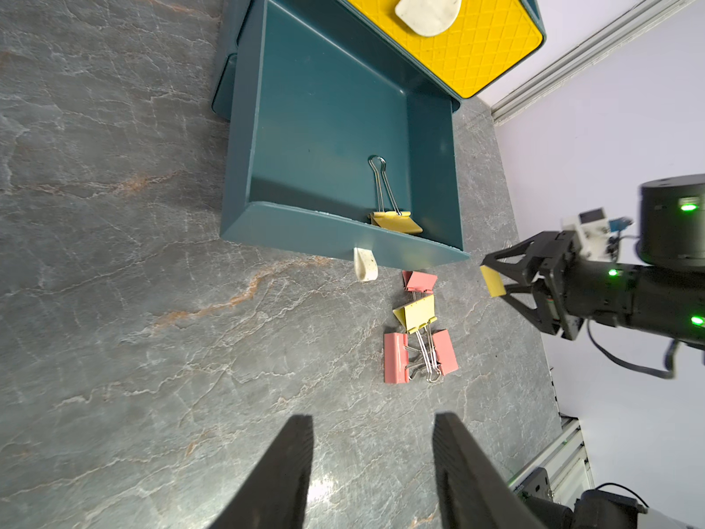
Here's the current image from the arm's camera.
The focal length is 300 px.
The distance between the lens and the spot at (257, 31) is 18 centimetres.
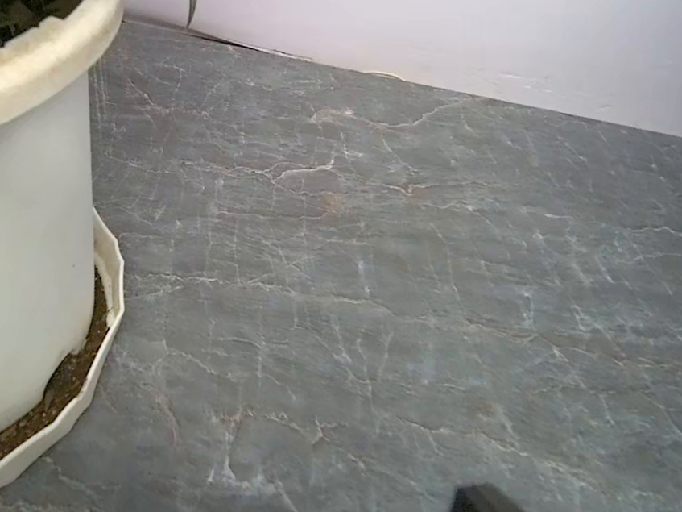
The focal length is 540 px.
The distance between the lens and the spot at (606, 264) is 34 centimetres.
